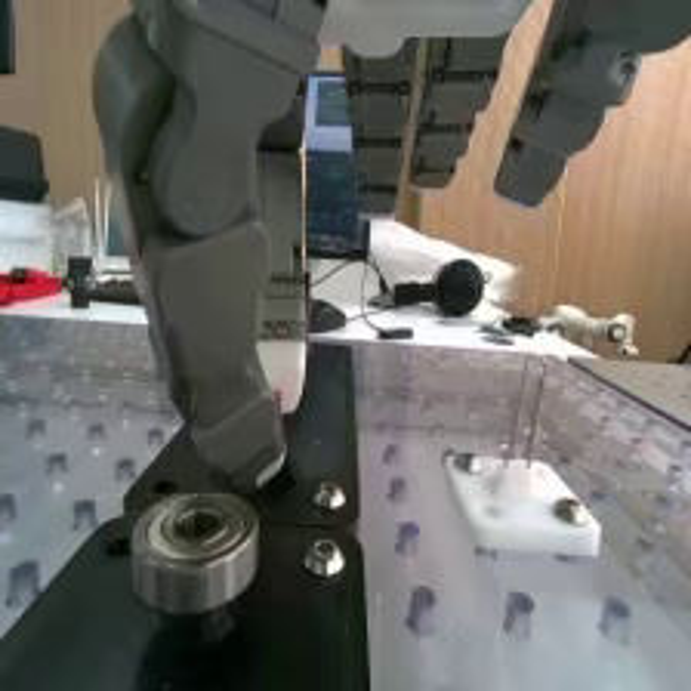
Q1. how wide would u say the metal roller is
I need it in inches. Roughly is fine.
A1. around 1in

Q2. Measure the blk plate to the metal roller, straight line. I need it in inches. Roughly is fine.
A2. around 1in

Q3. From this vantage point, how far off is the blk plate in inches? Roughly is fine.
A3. around 3in

